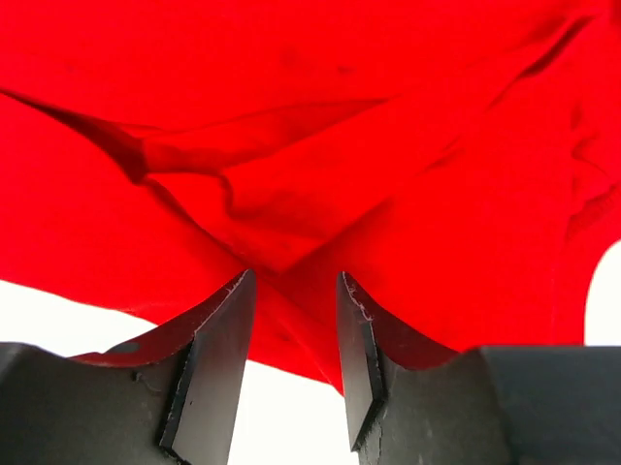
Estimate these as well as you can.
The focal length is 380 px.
The real-world distance between point 285,163 and point 276,155 is approximately 0.2 inches.
Point 360,282 sits 7.3 inches from the camera.
The image puts point 297,269 at a depth of 7.3 inches.
As far as I can tell, point 571,283 is 7.5 inches from the camera.
The z-distance from the camera to point 464,339 is 7.5 inches.
The camera sees point 285,163 at a depth of 6.6 inches.
